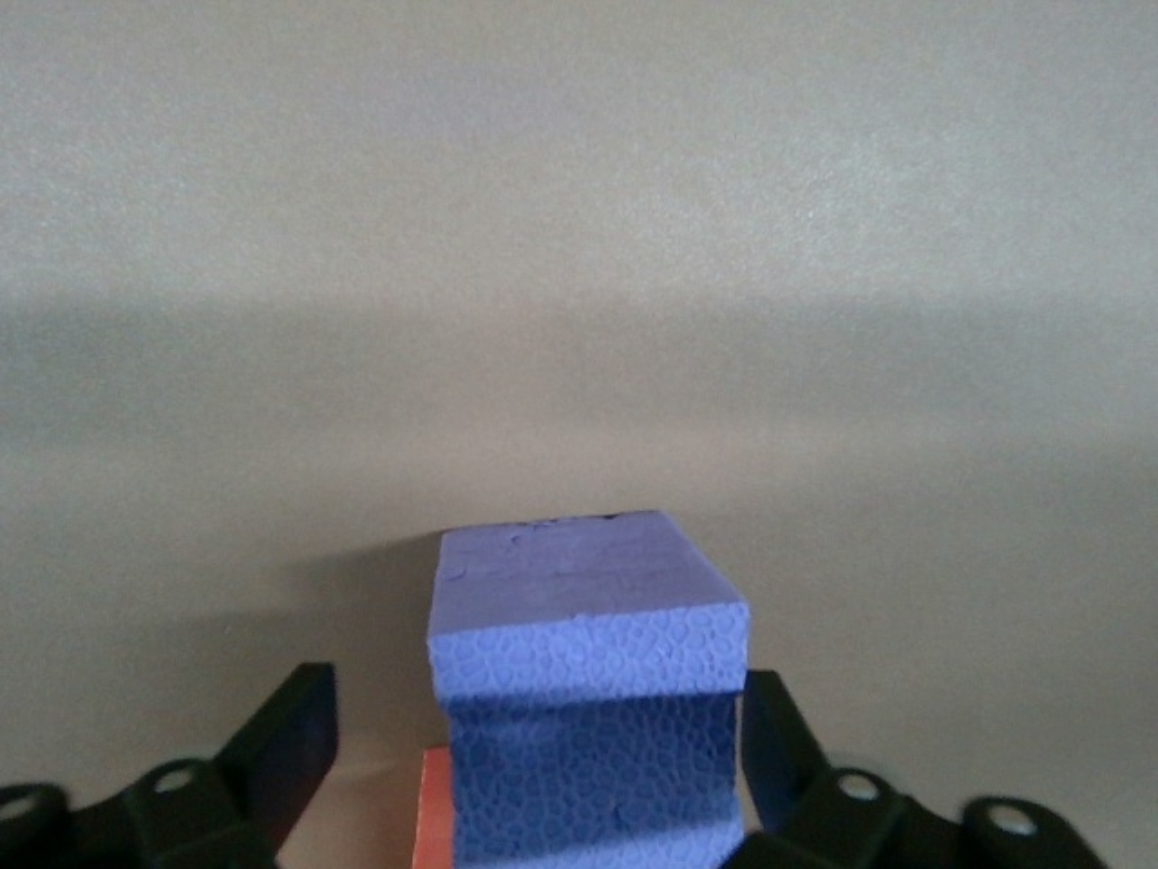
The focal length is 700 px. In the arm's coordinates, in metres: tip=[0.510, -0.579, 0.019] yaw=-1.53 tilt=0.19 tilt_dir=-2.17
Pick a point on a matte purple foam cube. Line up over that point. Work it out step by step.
Matte purple foam cube: at (588, 638)
Spot straight below the gripper: (540, 707)
Gap right in the image ≈ 0.006 m
Gap up in the image ≈ 0.035 m
Image right, in the arm's axes = (cos(yaw), sin(yaw)) = (cos(-1.53), sin(-1.53)) = (0.041, -0.999)
Image up, in the arm's axes = (-sin(yaw), cos(yaw)) = (0.999, 0.041)
Move = gap right · image right + gap up · image up = 0.006 · (0.041, -0.999) + 0.035 · (0.999, 0.041) = (0.035, -0.005) m
Goal = tip + move = (0.510, -0.579) + (0.035, -0.005) = (0.545, -0.584) m
Distance to move = √(0.035² + (-0.005)²) = 0.035 m
Already lined up (within 0.02 m)? 0.035 ≥ 0.02, so no
